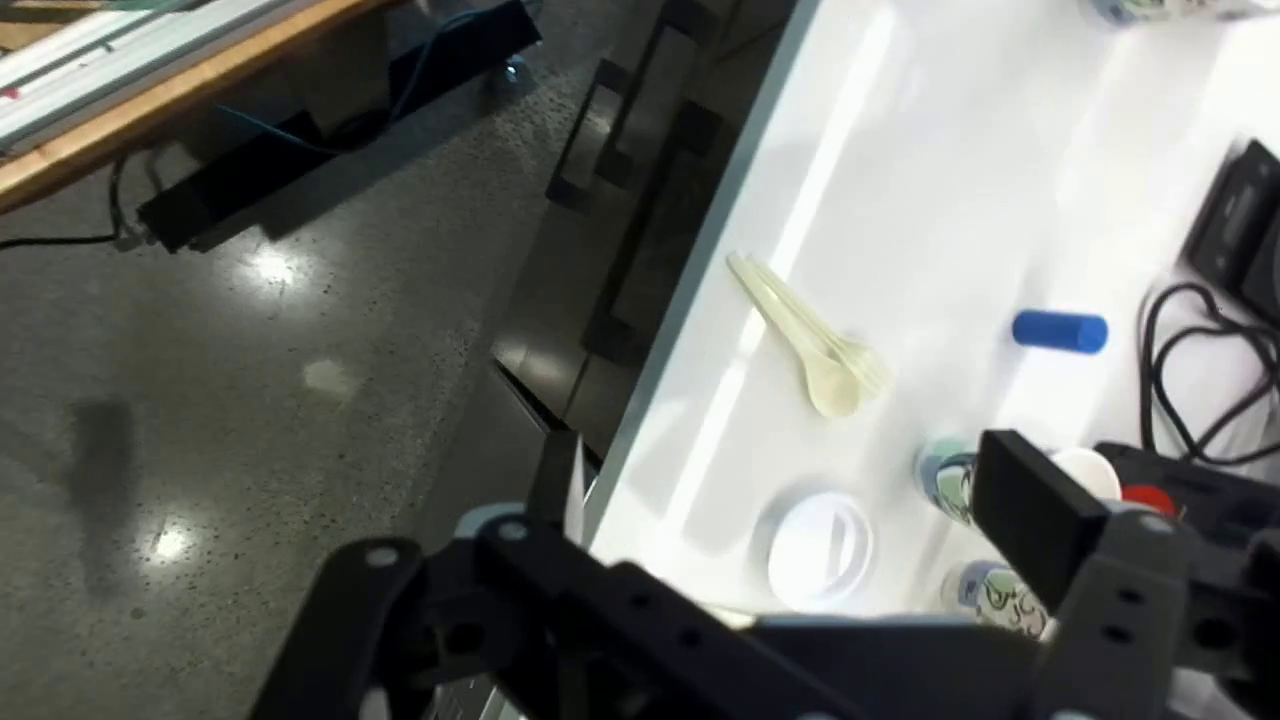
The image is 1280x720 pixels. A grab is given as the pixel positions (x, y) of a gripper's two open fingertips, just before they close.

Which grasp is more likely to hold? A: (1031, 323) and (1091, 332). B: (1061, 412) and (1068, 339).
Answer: A

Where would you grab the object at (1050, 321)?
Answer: [[1041, 292], [1080, 373]]

